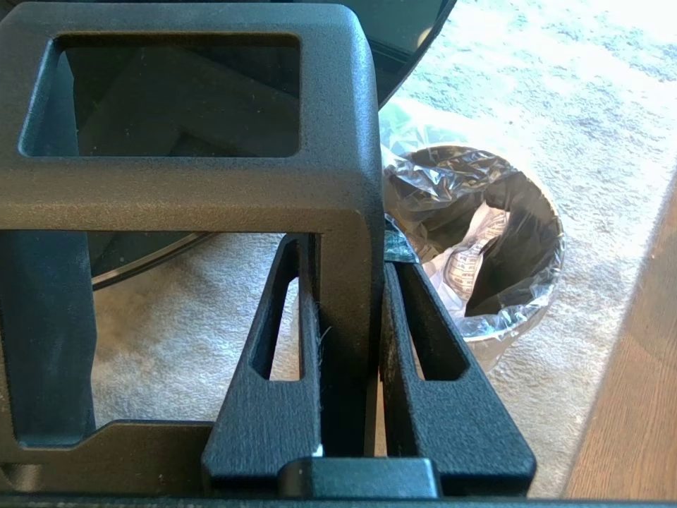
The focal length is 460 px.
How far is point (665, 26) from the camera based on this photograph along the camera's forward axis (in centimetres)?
84.6

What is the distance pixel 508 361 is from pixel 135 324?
0.56 m

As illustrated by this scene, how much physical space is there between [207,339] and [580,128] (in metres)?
0.70

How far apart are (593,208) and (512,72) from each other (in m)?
0.28

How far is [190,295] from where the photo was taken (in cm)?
68.9

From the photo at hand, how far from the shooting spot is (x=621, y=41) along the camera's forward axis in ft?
2.74

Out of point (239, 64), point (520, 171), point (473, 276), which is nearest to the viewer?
point (239, 64)

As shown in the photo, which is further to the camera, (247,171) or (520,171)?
(520,171)

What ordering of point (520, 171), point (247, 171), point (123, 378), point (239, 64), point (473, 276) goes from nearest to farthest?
point (247, 171), point (239, 64), point (520, 171), point (473, 276), point (123, 378)

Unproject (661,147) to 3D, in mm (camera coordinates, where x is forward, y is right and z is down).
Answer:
(781, 535, -176)

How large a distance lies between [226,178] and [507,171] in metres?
0.40

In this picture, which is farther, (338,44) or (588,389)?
(588,389)

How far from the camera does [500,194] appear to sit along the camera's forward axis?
0.46 m

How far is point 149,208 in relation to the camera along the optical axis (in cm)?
9.1

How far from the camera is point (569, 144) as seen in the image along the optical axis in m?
0.78

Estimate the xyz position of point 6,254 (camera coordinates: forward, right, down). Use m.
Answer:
(0.096, -0.075, 0.000)

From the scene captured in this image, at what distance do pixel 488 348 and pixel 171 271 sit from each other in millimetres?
497

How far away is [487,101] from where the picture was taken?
80.0 cm

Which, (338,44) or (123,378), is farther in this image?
(123,378)

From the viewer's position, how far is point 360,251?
0.322 ft

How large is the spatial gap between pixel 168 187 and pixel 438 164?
1.251ft

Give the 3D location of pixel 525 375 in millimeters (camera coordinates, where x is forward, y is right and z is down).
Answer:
(672, 270, 176)

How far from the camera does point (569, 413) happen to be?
660 millimetres
